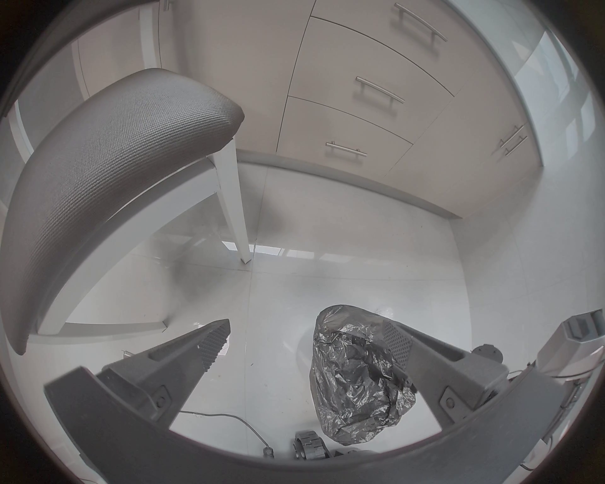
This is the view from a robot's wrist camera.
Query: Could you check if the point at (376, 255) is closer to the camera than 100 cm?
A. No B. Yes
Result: B
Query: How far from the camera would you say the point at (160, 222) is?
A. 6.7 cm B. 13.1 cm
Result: B
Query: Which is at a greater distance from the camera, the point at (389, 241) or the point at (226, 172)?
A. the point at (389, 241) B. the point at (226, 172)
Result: A
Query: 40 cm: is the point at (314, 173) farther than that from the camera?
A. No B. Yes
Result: B
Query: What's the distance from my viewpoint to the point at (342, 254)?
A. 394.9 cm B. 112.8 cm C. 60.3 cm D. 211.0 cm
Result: C
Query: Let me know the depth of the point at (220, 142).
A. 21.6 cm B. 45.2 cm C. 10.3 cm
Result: C
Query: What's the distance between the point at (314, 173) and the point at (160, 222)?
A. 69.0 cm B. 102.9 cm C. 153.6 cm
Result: A
